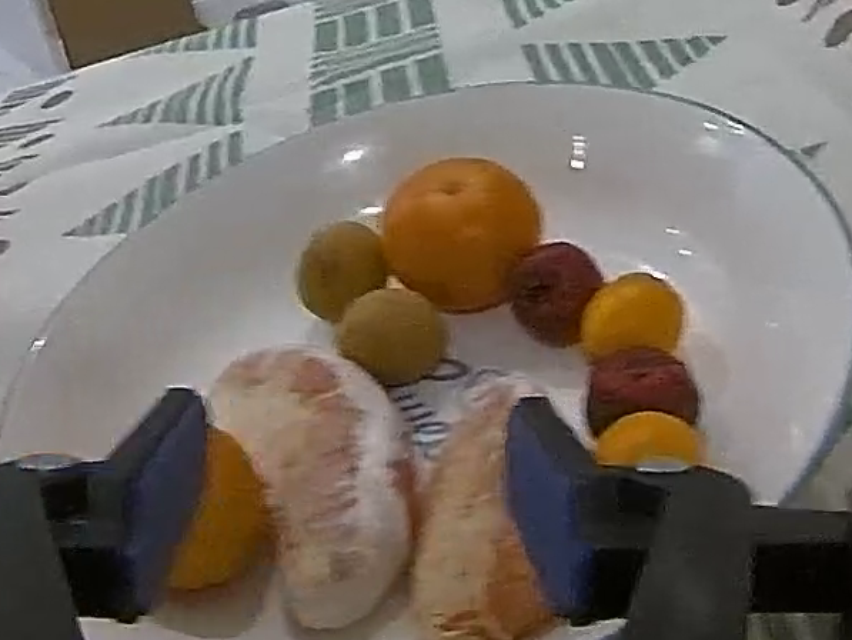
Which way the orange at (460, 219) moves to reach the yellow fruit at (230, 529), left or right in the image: left.
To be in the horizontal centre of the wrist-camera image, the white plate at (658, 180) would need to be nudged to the left.
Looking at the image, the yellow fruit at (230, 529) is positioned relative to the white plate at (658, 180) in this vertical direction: down.
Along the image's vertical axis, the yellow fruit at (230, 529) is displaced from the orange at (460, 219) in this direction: down.
